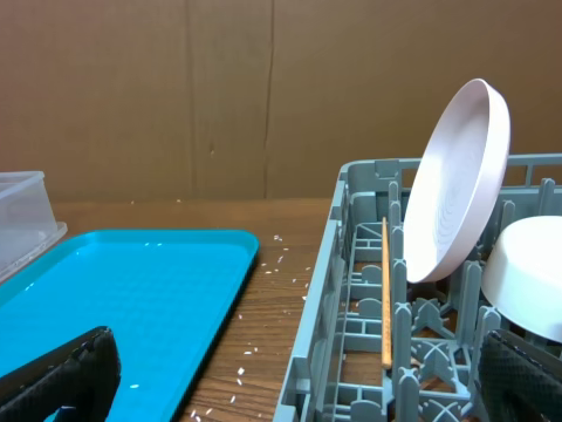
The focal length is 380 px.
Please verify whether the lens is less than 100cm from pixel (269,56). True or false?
true

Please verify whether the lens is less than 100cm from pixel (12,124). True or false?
true

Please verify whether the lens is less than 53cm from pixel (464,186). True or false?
true

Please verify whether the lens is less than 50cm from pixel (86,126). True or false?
false

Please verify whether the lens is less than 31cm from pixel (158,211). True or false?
false

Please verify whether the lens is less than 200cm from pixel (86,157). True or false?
true

